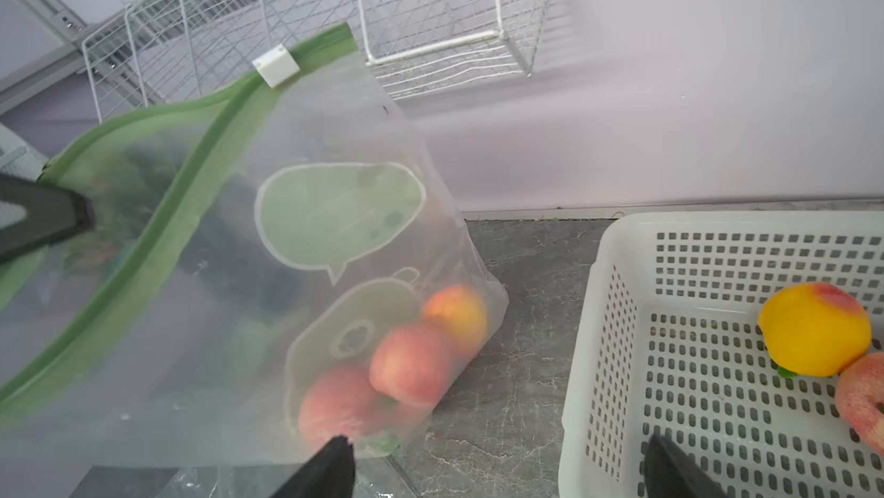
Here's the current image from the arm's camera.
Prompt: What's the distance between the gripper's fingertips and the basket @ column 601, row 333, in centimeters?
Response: About 23.1 cm from the basket @ column 601, row 333.

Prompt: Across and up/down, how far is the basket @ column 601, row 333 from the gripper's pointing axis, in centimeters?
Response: The alignment correction needed for the basket @ column 601, row 333 in the gripper frame is 8.9 cm to the right and 10.4 cm down.

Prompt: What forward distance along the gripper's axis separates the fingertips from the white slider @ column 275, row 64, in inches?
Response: Something like 3.9 in.

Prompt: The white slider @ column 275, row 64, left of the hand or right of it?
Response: I'm going with left.

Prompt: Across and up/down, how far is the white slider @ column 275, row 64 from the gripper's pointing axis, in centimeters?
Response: Move 9.2 cm to the left and 8.9 cm up.

